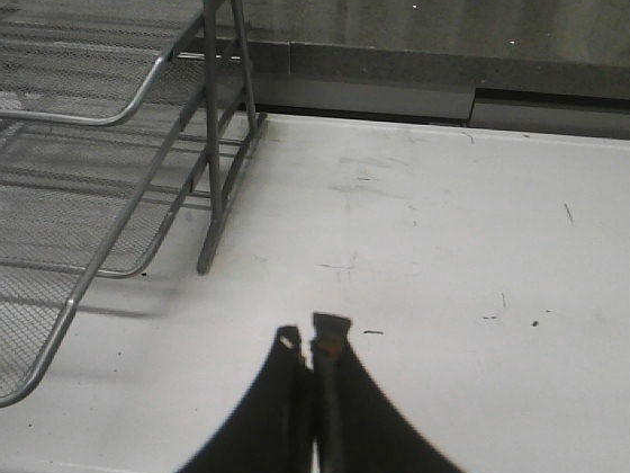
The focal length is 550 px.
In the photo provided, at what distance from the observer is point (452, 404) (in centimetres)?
39.1

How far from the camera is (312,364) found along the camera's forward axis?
97 mm

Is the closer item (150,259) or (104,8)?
(150,259)

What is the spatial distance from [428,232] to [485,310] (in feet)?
0.342

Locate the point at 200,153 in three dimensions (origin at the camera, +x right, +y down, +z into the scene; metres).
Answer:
(-0.110, -0.079, 0.527)

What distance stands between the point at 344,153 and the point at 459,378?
31.5 centimetres

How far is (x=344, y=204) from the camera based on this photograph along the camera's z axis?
0.566m

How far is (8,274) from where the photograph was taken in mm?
468

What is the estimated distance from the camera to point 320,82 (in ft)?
2.216

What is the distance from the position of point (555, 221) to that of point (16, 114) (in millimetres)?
480

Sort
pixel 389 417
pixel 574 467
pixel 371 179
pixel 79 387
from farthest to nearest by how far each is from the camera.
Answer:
pixel 371 179 → pixel 79 387 → pixel 574 467 → pixel 389 417

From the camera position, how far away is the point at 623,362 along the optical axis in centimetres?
42.5

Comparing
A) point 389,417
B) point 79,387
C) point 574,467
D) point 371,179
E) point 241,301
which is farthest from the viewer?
point 371,179

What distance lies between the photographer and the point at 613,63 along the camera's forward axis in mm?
615

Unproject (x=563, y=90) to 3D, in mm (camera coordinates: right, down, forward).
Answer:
(282, -166, 637)

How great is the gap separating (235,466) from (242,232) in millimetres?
462

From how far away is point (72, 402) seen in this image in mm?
379

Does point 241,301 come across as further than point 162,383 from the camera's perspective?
Yes

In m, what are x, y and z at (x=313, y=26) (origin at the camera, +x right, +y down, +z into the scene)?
(-0.002, -0.258, 0.675)

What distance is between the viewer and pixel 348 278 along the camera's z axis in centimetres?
48.4

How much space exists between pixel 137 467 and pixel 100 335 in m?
0.115

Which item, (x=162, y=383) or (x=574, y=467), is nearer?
(x=574, y=467)
